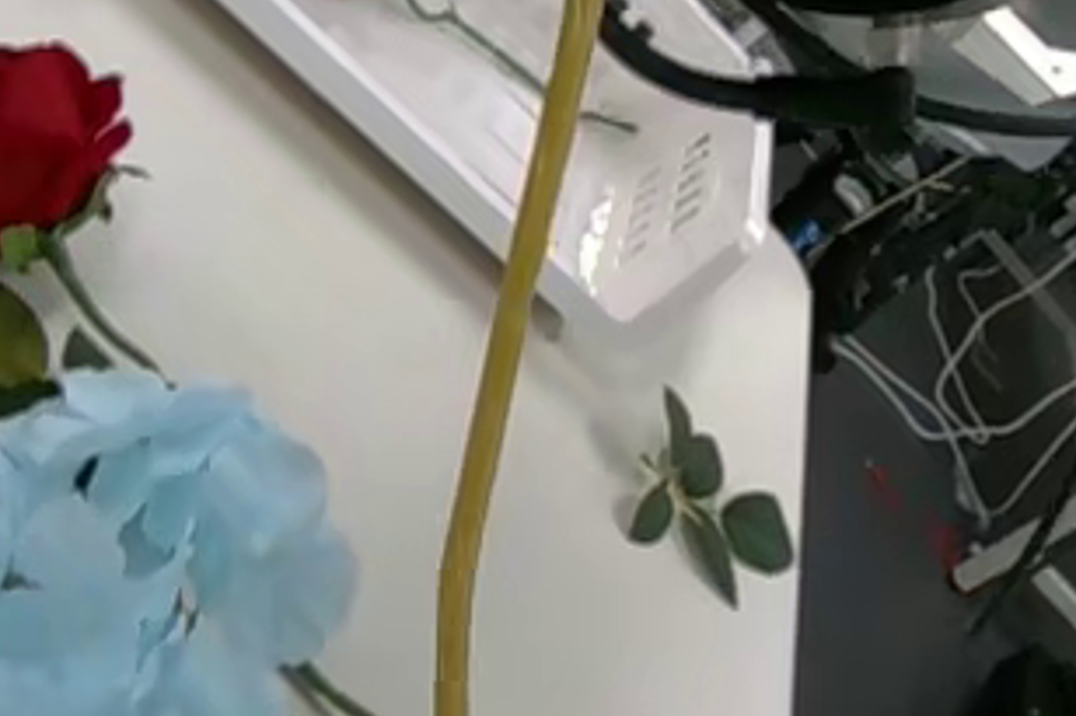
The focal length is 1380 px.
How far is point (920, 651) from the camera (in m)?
2.624
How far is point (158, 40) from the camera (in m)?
0.627
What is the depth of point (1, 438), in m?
0.406
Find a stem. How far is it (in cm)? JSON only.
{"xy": [54, 256], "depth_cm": 46.2}
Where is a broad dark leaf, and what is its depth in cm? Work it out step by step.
Location: (752, 525)
Edge pixels: (746, 494), (769, 574)
Size in the image = √((769 - 746)² + (574 - 494)²) = 83 px
True size ≈ 4.7 cm
Depth = focal length · true size / size in the image = 1380 · 4.7 / 83 = 78.1 cm
